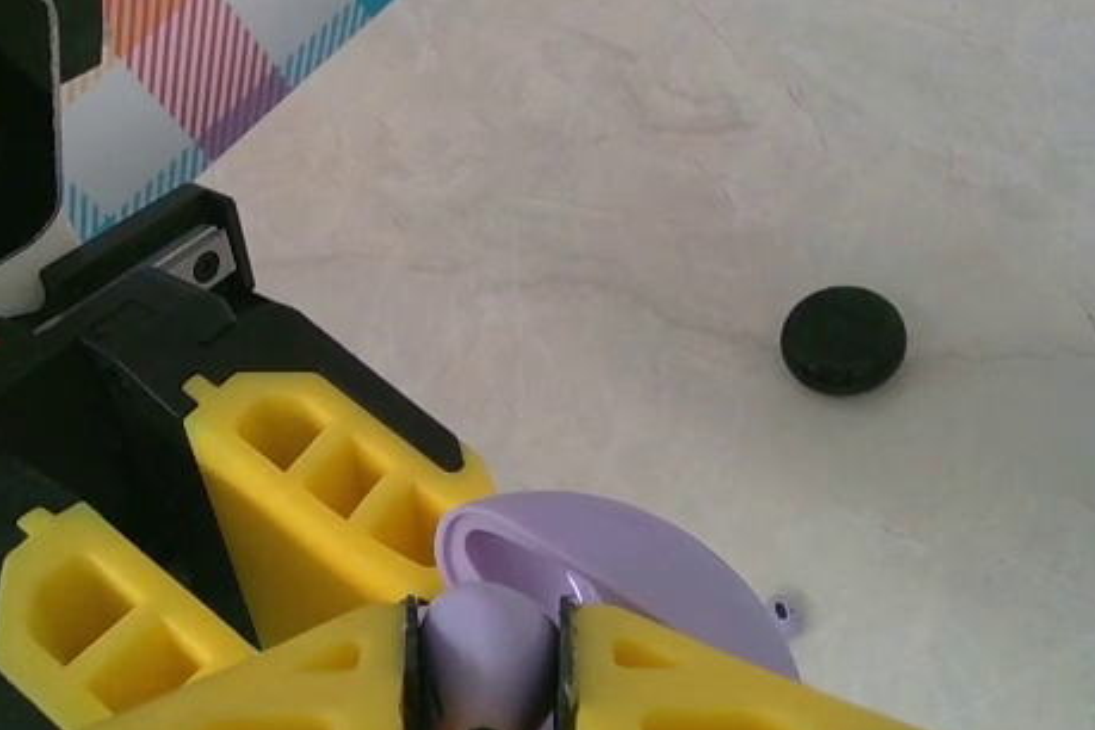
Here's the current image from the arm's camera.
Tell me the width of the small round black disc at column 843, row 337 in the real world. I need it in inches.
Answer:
The real width of the small round black disc at column 843, row 337 is roughly 1.9 in.
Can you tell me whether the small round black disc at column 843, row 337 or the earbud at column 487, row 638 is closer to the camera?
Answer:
Of the small round black disc at column 843, row 337 and the earbud at column 487, row 638, the lower depth value goes to the earbud.
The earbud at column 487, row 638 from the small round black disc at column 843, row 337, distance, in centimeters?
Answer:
The Euclidean distance from the earbud at column 487, row 638 to the small round black disc at column 843, row 337 measures 33.9 cm.
